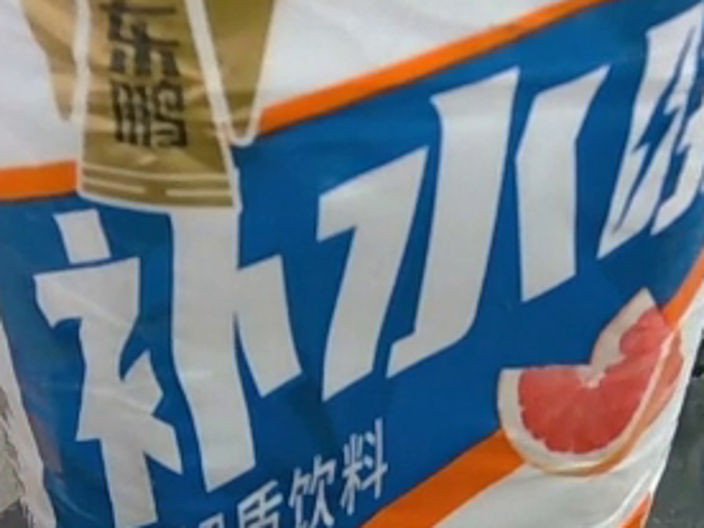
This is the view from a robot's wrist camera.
Pixel column 651, row 205 appears at a camera distance of 64 millimeters.
Pixel column 269, row 396 sits 68 millimeters from the camera.
Pixel column 100, row 450 appears at a camera distance of 70 millimeters.
Depth-wise, of pixel column 100, row 468 and pixel column 3, row 506, the nearer is pixel column 100, row 468.
